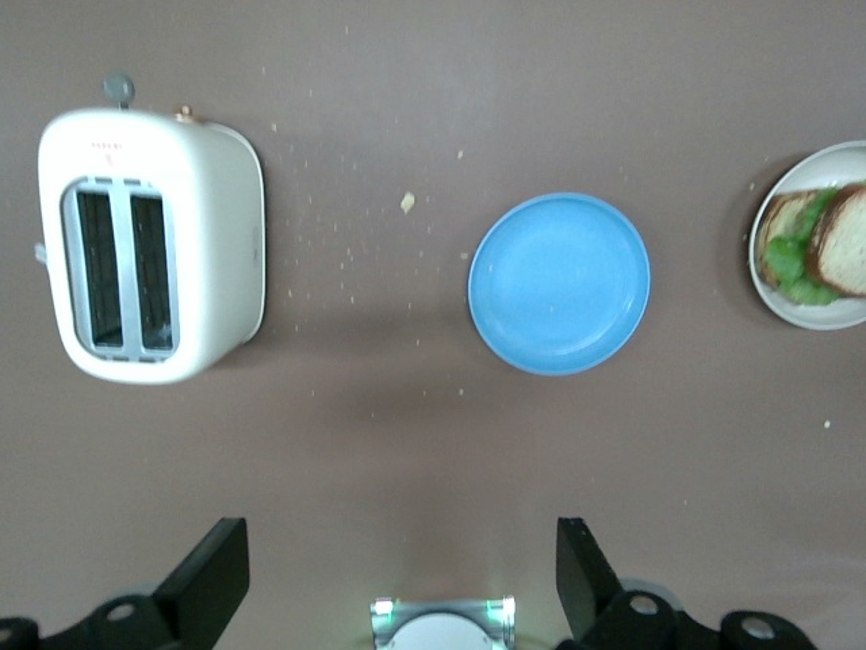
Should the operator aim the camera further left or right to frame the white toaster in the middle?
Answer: Left.
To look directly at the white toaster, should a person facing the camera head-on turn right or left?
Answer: Right.
